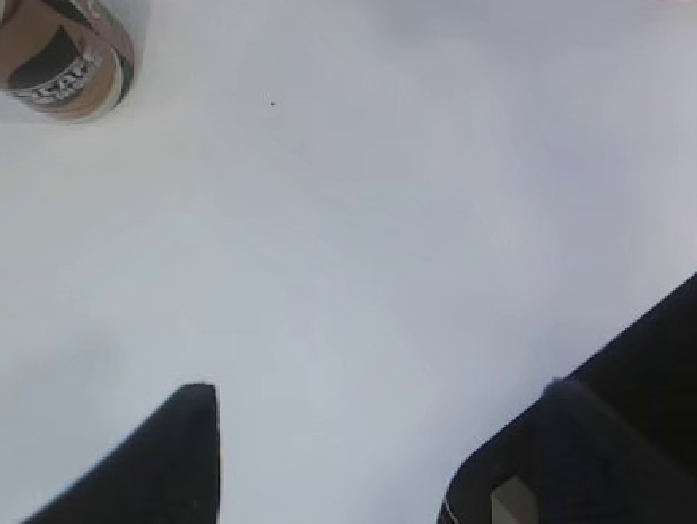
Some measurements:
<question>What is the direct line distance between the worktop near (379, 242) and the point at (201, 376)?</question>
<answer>0.108 m</answer>
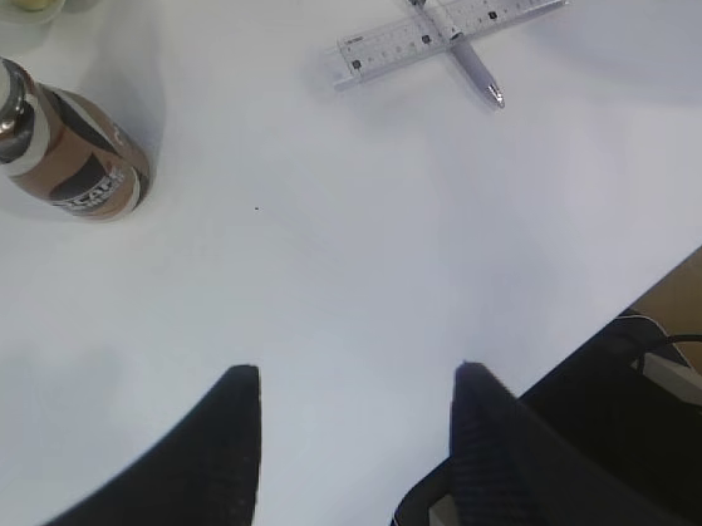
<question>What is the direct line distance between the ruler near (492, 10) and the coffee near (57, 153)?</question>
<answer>0.288 m</answer>
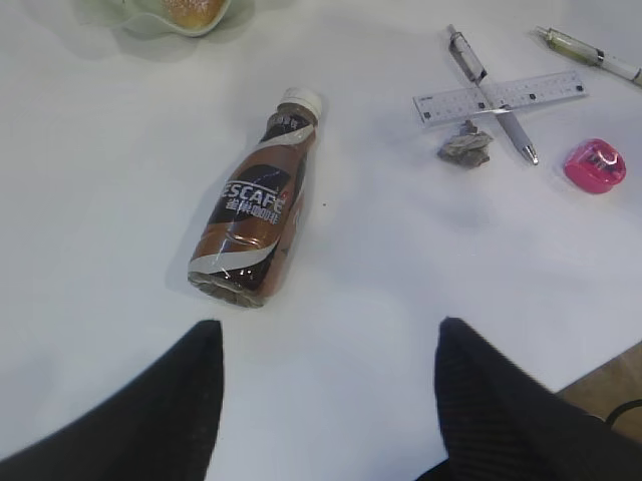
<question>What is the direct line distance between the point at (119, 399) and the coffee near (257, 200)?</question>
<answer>0.241 m</answer>
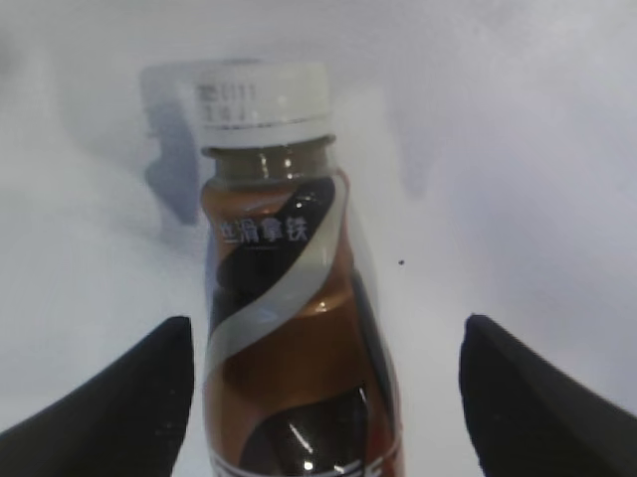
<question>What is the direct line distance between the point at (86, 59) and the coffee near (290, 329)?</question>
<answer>0.095 m</answer>
